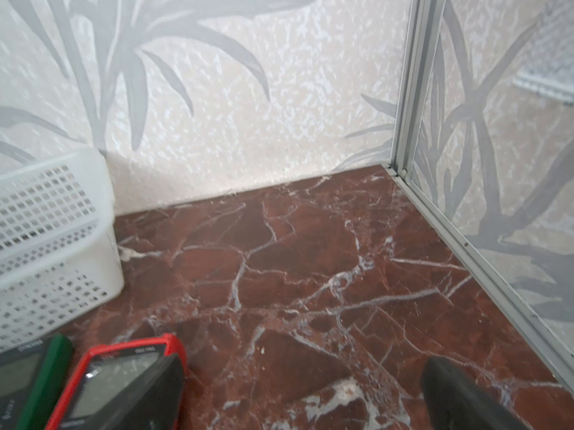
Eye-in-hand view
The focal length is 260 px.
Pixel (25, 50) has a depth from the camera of 36.0 cm.
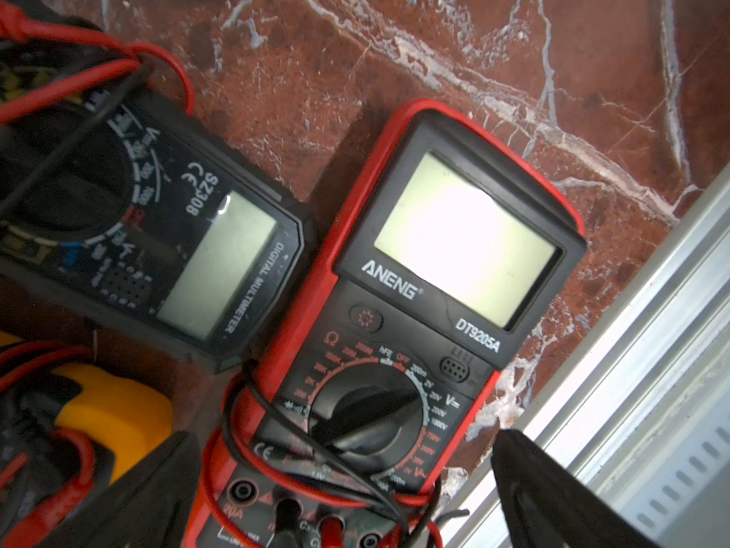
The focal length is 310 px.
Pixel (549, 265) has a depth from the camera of 11.9 cm.
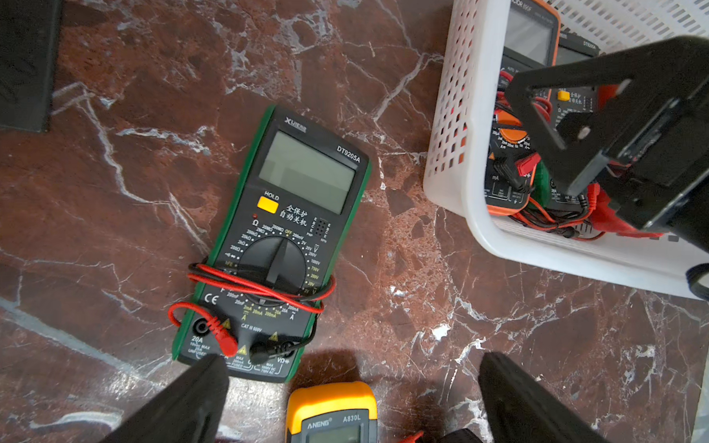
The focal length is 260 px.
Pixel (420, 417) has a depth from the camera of 26.3 cm.
